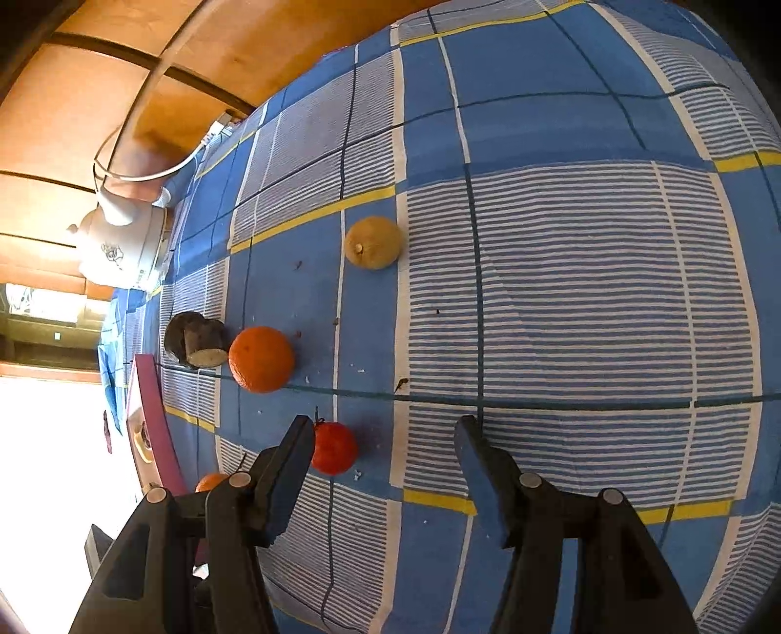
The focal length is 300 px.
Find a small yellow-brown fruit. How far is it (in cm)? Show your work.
Pixel: (374, 242)
Opposite edges: (344, 239), (404, 246)
Size in pixels = √((404 − 344)² + (246 − 239)²) = 60 px
Physical size ≈ 2.8 cm
Depth = focal length × physical size / size in pixels = 300 × 2.8 / 60 = 14.0 cm
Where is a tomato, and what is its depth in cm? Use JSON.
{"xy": [334, 447], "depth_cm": 13.2}
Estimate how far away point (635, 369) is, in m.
0.08
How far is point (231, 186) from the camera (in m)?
0.25
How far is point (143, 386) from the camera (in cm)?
29.7
